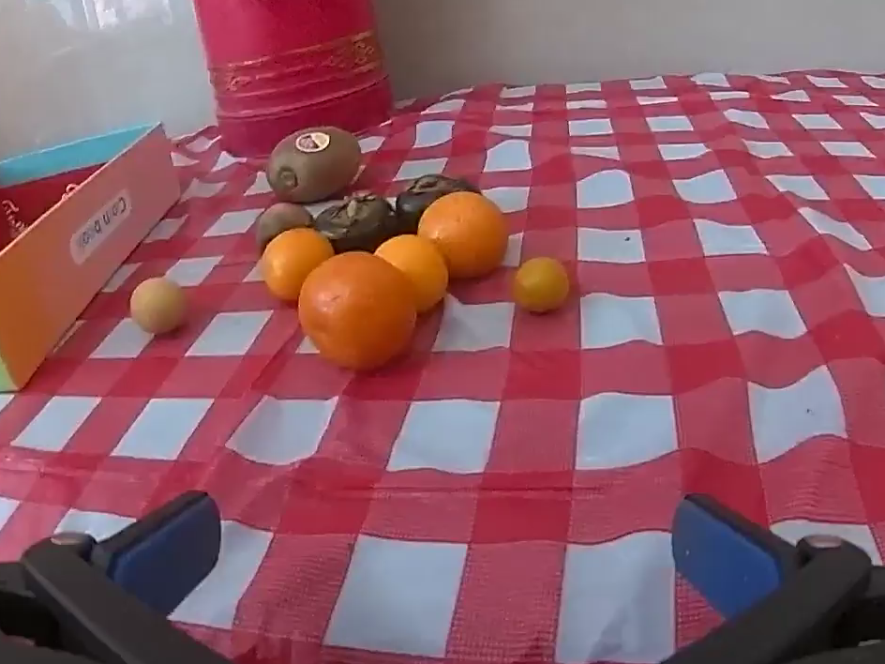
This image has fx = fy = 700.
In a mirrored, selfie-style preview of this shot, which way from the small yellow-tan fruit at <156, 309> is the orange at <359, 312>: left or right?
left

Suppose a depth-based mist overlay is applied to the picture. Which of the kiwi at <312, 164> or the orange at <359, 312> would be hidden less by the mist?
the orange

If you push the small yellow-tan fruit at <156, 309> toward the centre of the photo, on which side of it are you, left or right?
left

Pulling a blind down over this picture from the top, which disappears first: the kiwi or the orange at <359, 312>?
the kiwi

